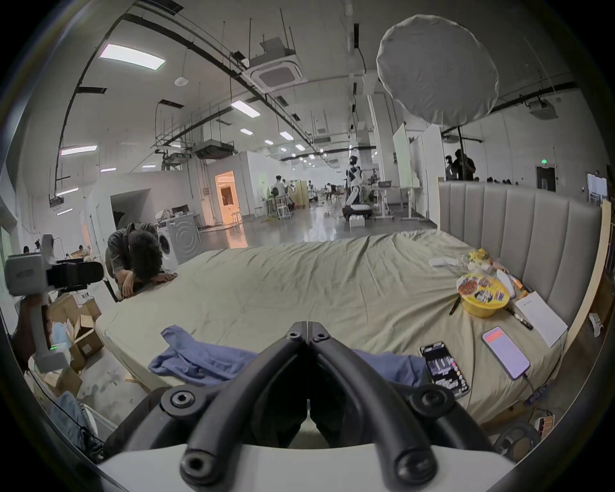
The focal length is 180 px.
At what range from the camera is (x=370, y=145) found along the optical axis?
250.09 inches

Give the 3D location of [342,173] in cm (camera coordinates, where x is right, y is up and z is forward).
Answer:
(141.1, 295.7, 696.7)

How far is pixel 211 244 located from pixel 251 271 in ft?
13.035

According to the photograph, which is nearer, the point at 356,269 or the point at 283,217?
the point at 356,269

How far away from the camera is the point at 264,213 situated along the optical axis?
7.390 metres

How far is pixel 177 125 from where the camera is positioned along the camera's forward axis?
5.212 meters

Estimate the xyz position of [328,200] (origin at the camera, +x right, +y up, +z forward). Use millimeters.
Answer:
(837, 1818, 7026)

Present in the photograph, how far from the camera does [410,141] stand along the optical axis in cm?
340.6

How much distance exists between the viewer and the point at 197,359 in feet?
1.137

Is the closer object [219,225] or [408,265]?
[408,265]

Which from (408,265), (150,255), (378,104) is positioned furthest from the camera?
(378,104)

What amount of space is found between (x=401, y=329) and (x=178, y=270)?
1.365m

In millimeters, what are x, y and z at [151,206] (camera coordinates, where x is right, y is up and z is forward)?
(-5891, 1507, 5125)

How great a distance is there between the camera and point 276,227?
491.9cm

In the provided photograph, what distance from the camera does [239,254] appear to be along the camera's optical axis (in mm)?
1244

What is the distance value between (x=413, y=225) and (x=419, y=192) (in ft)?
3.061

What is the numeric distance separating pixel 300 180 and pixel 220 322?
724.6 centimetres

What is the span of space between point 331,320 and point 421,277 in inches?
15.28

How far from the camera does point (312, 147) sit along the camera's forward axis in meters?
6.935

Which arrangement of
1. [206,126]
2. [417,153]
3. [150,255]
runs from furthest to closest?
[206,126], [417,153], [150,255]

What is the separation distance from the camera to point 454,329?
0.338 meters

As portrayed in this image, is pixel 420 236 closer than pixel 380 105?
Yes

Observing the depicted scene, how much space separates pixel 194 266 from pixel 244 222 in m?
5.890
